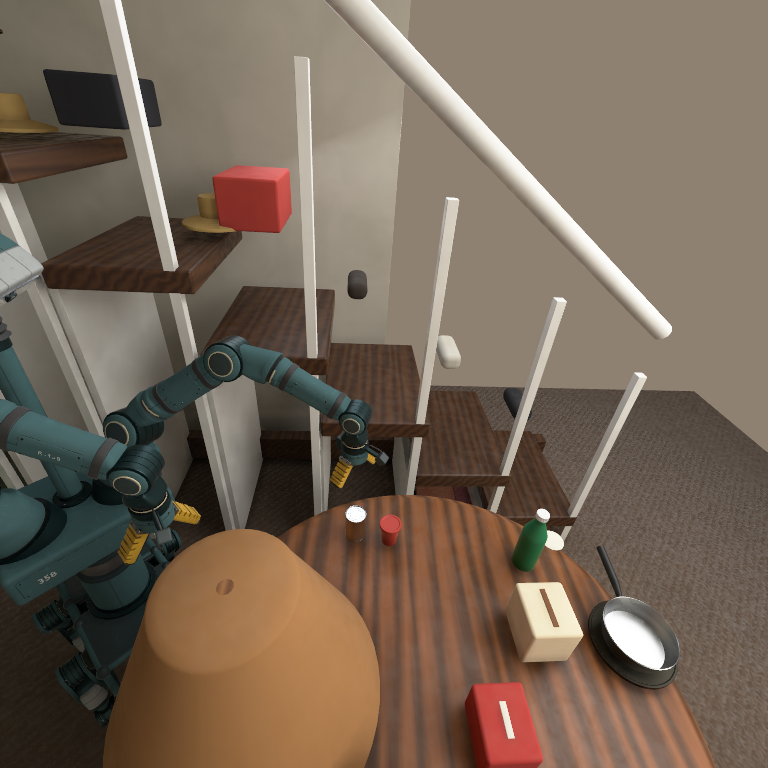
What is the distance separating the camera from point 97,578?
117.2 cm

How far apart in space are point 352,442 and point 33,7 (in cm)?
204.5

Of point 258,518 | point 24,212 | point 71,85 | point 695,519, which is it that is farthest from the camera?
point 695,519

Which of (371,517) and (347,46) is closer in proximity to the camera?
(371,517)

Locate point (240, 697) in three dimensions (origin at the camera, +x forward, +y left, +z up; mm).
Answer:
(598, 211, -460)

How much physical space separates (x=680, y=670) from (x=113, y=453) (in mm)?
2248

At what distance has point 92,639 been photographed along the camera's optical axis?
47.56 inches

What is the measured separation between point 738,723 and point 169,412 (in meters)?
2.32

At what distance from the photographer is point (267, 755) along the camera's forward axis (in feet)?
2.08

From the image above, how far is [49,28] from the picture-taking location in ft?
5.11

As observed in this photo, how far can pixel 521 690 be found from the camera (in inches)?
33.49

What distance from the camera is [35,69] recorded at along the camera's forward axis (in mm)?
1621

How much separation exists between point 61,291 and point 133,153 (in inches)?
33.61

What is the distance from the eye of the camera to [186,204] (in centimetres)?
192.6

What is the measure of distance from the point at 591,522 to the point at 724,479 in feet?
3.69

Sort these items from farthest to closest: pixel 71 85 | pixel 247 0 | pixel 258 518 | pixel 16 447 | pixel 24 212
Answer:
pixel 258 518, pixel 24 212, pixel 247 0, pixel 71 85, pixel 16 447

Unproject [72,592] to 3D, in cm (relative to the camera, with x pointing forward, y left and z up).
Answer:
(132.2, 101.1, -67.6)

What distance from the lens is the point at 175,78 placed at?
166.2cm

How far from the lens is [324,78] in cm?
169.1

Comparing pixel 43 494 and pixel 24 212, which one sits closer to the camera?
pixel 43 494

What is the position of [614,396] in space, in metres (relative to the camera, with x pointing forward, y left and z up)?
(3.407, -1.927, -0.105)

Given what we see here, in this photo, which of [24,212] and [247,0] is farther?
[24,212]

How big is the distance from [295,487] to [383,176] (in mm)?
1721
